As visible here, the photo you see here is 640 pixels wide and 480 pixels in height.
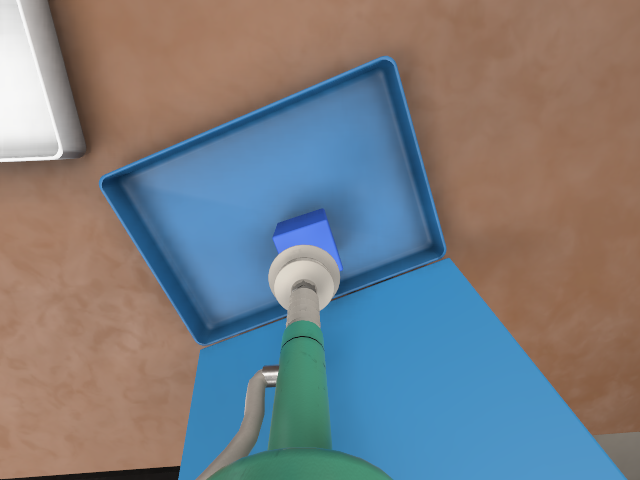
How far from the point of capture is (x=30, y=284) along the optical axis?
304 millimetres

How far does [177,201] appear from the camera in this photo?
11.12 inches

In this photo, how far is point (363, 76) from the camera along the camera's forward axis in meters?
0.26

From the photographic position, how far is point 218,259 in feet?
0.99

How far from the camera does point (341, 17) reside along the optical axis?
0.25 m

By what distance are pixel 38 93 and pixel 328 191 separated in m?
0.26

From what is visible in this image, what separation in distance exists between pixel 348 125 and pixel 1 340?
42.4 centimetres

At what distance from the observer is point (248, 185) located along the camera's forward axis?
0.922 ft

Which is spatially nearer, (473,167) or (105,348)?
(473,167)

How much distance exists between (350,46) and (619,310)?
1.349ft

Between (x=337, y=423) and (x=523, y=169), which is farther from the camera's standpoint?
(x=523, y=169)

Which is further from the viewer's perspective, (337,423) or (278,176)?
(278,176)

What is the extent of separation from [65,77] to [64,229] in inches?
5.32

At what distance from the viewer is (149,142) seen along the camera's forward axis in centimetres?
26.8

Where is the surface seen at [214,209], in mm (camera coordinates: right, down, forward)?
(-100, -29, 286)

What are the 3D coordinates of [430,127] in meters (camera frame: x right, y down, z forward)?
(0.101, -0.103, 0.275)

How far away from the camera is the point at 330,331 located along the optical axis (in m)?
0.27

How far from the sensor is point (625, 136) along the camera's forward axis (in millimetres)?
286

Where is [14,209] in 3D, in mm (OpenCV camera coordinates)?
(-285, -28, 281)

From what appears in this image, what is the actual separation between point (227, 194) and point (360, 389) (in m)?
0.20

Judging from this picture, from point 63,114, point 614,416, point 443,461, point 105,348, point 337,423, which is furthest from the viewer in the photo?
point 614,416

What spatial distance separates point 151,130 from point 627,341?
56.8cm

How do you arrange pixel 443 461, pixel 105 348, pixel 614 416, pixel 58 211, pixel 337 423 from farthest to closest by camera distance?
pixel 614 416, pixel 105 348, pixel 58 211, pixel 337 423, pixel 443 461
